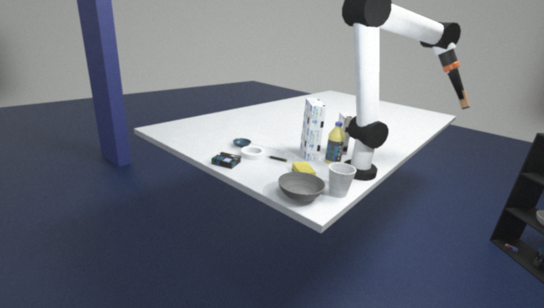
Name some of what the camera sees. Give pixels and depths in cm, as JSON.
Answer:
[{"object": "bowl", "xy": [242, 142], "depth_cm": 139.6}, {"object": "box", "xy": [226, 160], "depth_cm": 115.0}, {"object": "bottle", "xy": [335, 144], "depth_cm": 121.2}]

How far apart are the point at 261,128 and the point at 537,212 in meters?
1.707

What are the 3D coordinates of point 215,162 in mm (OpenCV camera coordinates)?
(-222, 31, 1158)

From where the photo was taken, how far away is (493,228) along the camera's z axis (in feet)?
6.943

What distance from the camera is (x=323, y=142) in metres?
1.504

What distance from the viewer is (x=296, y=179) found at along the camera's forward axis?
1.041 metres

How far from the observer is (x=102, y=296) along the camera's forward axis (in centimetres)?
136.7

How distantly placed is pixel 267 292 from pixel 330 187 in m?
0.754

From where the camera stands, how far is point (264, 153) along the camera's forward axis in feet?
4.153

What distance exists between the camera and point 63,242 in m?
1.665

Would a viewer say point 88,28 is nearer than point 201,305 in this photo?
No

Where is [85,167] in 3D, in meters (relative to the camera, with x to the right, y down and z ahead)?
(-1.589, 0.112, 2.510)

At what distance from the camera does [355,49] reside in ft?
3.196

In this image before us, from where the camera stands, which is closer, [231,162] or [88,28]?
[231,162]

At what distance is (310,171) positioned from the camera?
1.103 meters

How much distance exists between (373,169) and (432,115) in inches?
55.46

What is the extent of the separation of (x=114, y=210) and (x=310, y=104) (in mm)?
1547

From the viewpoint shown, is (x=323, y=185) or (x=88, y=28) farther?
(x=88, y=28)
